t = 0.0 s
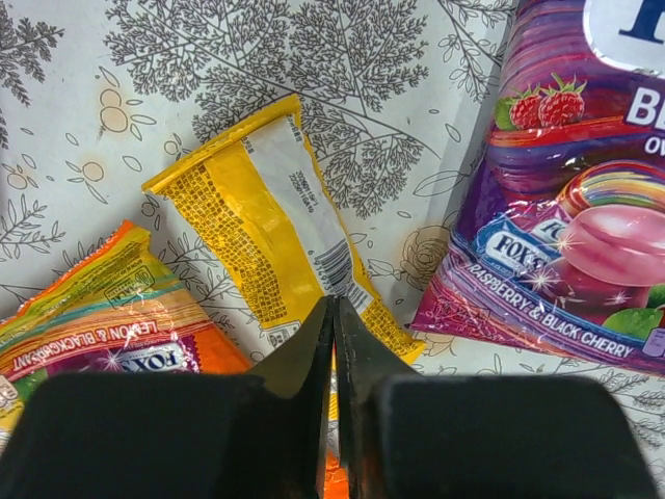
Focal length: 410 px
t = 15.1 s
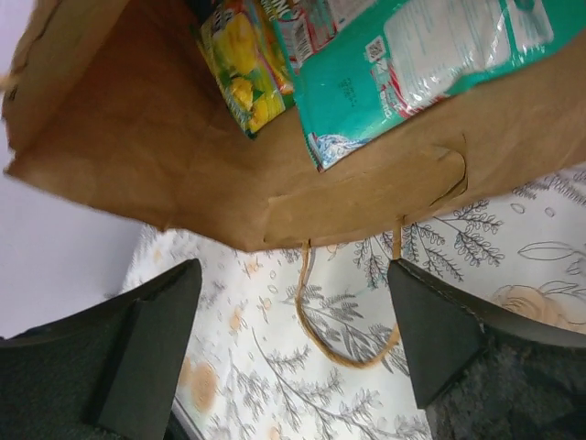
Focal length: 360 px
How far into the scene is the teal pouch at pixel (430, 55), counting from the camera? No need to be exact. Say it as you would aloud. Twenty centimetres.
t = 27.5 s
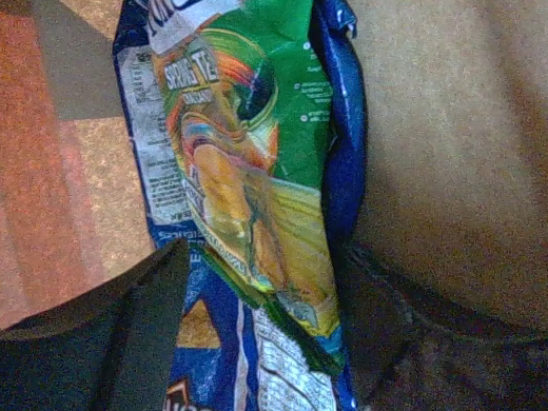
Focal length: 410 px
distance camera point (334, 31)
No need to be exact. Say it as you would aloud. Twelve centimetres.
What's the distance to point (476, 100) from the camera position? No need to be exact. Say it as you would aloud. Eight centimetres.
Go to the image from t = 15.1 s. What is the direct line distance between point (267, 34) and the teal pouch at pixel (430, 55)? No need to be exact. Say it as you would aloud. Fifteen centimetres.
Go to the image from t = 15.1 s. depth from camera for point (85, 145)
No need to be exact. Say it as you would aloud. Twenty-seven centimetres.
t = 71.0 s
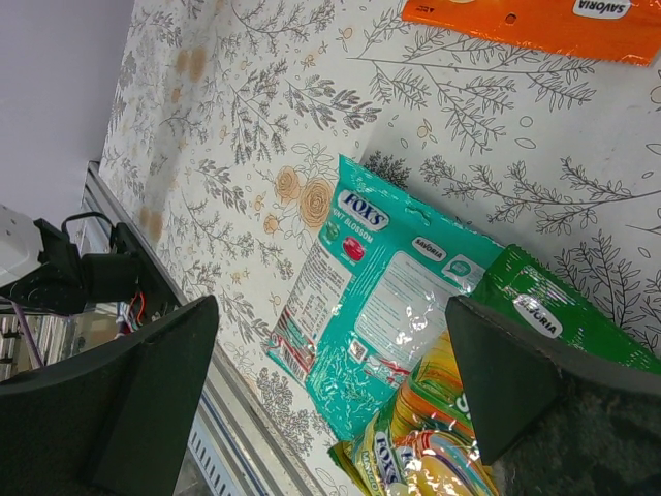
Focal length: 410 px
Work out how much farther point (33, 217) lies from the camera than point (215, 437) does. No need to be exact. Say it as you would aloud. Twenty-nine centimetres.
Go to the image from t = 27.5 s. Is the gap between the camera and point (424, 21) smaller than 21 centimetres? Yes.
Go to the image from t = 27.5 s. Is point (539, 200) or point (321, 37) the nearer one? Point (539, 200).
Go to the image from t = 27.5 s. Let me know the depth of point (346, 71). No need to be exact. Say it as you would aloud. Twelve centimetres.
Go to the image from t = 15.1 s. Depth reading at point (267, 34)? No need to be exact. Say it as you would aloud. Thirty centimetres.
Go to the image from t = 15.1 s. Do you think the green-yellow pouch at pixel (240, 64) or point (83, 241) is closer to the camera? The green-yellow pouch at pixel (240, 64).
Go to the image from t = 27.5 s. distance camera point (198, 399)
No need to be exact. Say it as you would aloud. Twenty-four centimetres.
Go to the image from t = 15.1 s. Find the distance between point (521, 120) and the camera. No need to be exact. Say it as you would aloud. Seventeen centimetres.
